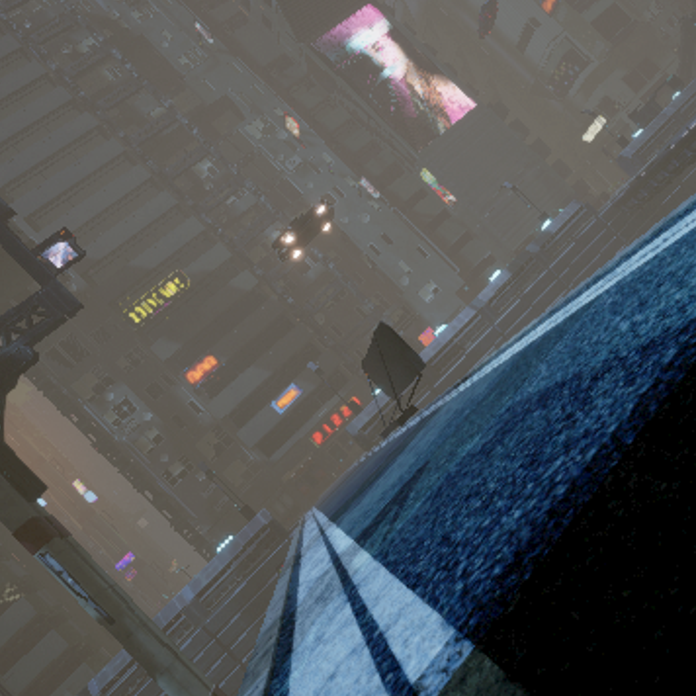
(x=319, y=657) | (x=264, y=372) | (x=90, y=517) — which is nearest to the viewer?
(x=319, y=657)

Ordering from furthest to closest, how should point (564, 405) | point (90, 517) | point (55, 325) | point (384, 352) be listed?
point (90, 517), point (55, 325), point (384, 352), point (564, 405)

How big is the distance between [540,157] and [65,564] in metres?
49.4

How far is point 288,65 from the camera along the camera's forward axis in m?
60.7

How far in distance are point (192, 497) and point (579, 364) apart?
156 feet

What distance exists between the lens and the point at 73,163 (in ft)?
170

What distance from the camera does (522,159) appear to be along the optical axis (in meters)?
56.1

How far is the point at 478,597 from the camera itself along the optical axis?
5.98ft

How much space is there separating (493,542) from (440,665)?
535 mm

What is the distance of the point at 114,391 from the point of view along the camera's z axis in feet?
163

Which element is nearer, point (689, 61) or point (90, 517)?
point (689, 61)

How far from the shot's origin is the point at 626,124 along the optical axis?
69083mm

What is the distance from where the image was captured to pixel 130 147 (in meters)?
53.3

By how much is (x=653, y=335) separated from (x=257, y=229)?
177 ft

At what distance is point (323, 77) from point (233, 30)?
1053 cm

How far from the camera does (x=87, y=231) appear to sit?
50893 mm

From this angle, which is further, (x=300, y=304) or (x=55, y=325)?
(x=300, y=304)

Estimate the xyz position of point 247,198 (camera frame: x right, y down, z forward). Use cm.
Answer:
(-819, -1300, 5522)

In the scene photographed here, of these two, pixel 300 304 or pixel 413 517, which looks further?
pixel 300 304

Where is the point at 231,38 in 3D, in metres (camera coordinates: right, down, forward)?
(-10.58, -29.54, 60.43)

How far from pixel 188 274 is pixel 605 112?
52.9 meters

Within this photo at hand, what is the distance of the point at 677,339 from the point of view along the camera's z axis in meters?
2.10

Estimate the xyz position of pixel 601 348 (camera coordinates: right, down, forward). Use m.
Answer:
(1.34, 0.00, 3.13)
